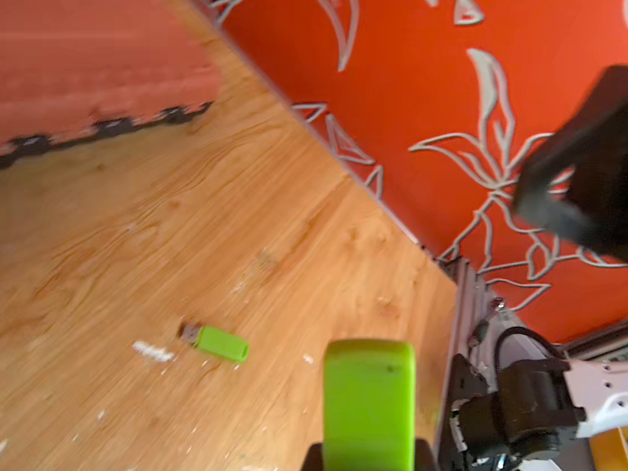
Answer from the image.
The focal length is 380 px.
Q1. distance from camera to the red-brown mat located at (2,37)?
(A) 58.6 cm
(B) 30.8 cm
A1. B

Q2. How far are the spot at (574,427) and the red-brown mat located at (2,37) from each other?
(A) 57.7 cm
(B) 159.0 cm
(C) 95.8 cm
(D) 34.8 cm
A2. A

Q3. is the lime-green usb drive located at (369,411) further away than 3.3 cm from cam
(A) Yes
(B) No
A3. A

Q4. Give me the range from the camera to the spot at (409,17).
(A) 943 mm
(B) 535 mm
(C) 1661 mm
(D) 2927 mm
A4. B

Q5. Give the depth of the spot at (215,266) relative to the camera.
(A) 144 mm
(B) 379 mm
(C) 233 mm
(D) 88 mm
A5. B

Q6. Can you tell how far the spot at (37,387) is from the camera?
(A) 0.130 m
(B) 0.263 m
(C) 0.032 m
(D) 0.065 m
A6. B

